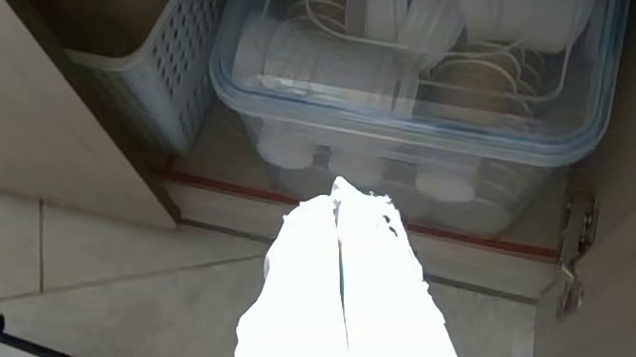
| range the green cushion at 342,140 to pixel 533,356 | green cushion not visible |
| pixel of the perforated grey basket | 165,77 |
| pixel 149,13 distance from viewpoint | 599 millimeters |
